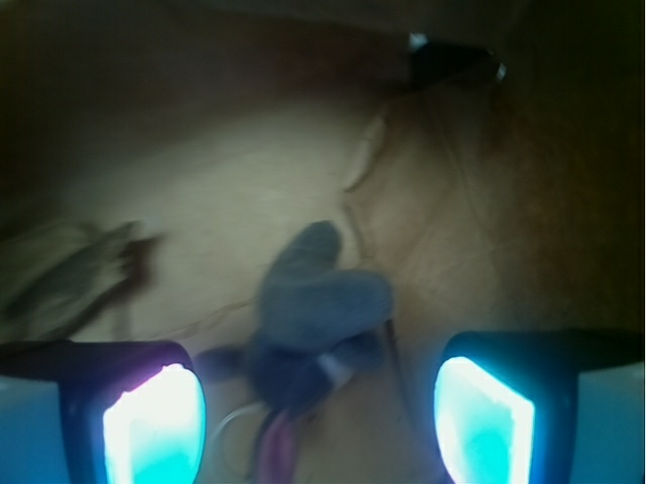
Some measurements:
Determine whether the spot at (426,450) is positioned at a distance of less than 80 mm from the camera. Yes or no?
no
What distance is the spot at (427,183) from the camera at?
138 mm
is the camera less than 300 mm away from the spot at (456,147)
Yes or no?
yes
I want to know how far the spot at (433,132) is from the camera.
135 mm
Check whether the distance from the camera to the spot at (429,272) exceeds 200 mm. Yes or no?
no
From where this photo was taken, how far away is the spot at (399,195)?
138 mm
